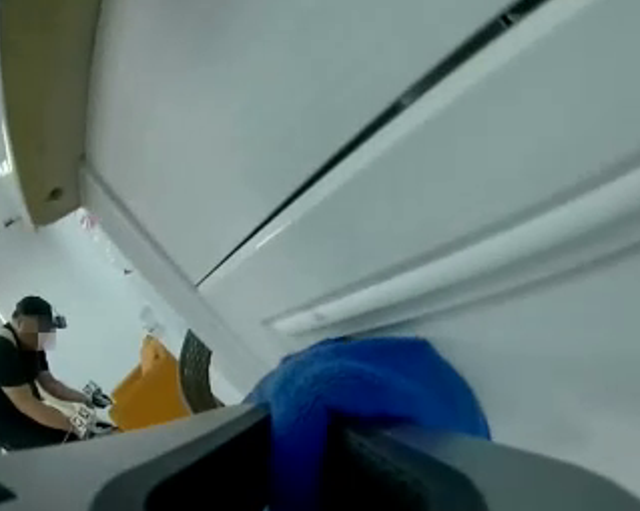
[request] When you look at this photo, can you tell me which of the two, the surface at (376,305) or the surface at (444,203), is positioned farther away from the camera that took it? Tell me briefly.
[reply] The surface at (376,305), I'd say.
[request] From the camera, how far is the surface at (223,219)? Tell me briefly.
[reply] 10.7 centimetres.
[request] depth from camera for the surface at (159,371)
Tell me briefly.
[reply] 129.7 centimetres or so.
[request] What's the distance to the surface at (434,433) from the camera position? Tell me briefly.
[reply] 7.9 centimetres.
[request] Say which is more distant from the camera: the surface at (121,121) or the surface at (301,81). Answer in a sentence.
[reply] The surface at (121,121), it's more distant.
[request] Please estimate how far the surface at (223,219) lies from the surface at (444,203). Tell me briefly.
[reply] ~7.5 centimetres
